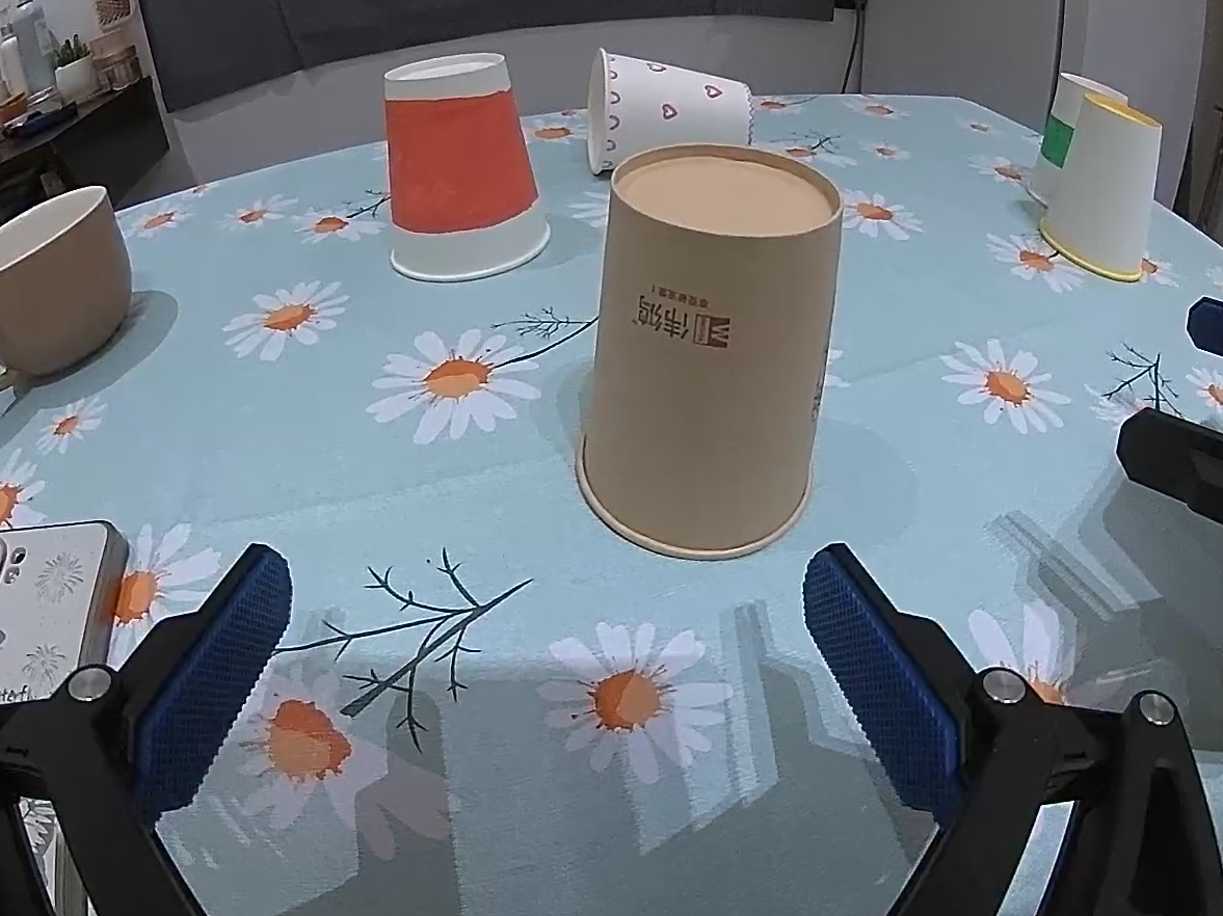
What's the minimum gripper opening that fits around the brown paper cup located at 708,360 (centimetres)? 5.4
Work out how far the phone located at 22,610 is from the beige mug located at 43,283. (Unit: centimetres) 15.6
Which has the larger depth value, the orange cup located at 460,181 or the brown paper cup located at 708,360? orange cup
How far does the camera sit from the beige mug (centimetres)? 22.0
